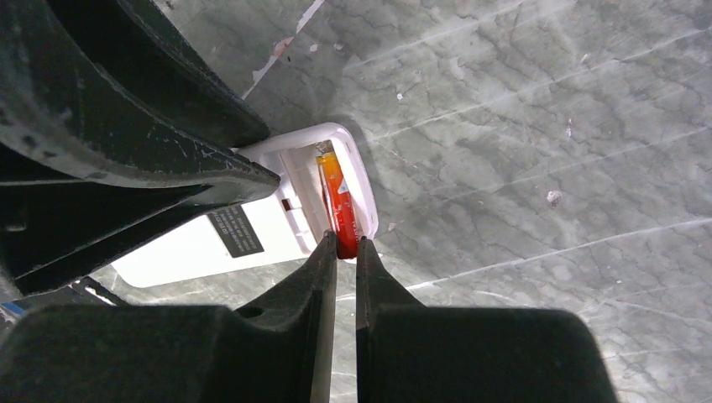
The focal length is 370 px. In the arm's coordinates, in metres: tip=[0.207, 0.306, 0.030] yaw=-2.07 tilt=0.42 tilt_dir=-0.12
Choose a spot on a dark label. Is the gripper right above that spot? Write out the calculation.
Dark label: at (228, 218)
Spot straight below the gripper: (357, 219)
Error right in the picture: about -0.053 m
Error up in the picture: about 0.007 m
Picture right, in the arm's axes = (cos(yaw), sin(yaw)) = (cos(-2.07), sin(-2.07)) = (-0.479, -0.878)
Picture up, in the arm's axes = (-sin(yaw), cos(yaw)) = (0.878, -0.479)
Move = error right * picture right + error up * picture up = -0.053 * (-0.479, -0.878) + 0.007 * (0.878, -0.479) = (0.032, 0.043) m
Goal = tip + move = (0.207, 0.306) + (0.032, 0.043) = (0.239, 0.349) m
Length of the move = sqrt(0.032^2 + 0.043^2) = 0.054 m
Lined up (within 0.02 m)? 0.054 >= 0.02, so no
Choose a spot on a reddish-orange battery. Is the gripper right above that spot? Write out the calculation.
Reddish-orange battery: at (337, 196)
Spot straight below the gripper: (357, 219)
Error right in the picture: about -0.005 m
Error up in the picture: about 0.020 m
Picture right, in the arm's axes = (cos(yaw), sin(yaw)) = (cos(-2.07), sin(-2.07)) = (-0.479, -0.878)
Picture up, in the arm's axes = (-sin(yaw), cos(yaw)) = (0.878, -0.479)
Move = error right * picture right + error up * picture up = -0.005 * (-0.479, -0.878) + 0.020 * (0.878, -0.479) = (0.020, -0.005) m
Goal = tip + move = (0.207, 0.306) + (0.020, -0.005) = (0.227, 0.301) m
Length of the move = sqrt(0.020^2 + (-0.005)^2) = 0.021 m
Lined up (within 0.02 m)? 0.021 >= 0.02, so no
